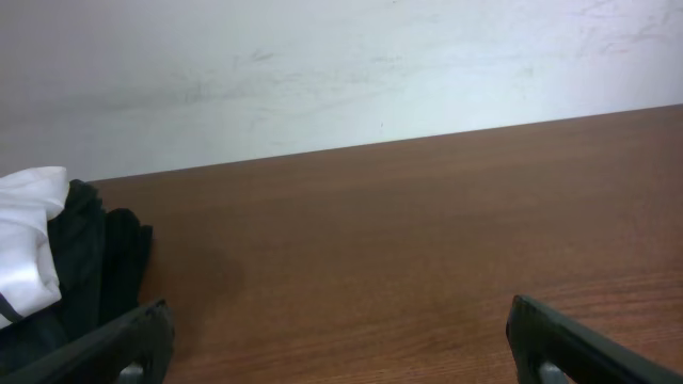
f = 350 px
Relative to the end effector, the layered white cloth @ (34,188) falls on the left.
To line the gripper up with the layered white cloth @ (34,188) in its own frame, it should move 28 cm left and 6 cm down.
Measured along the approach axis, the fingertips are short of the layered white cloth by 21 cm.
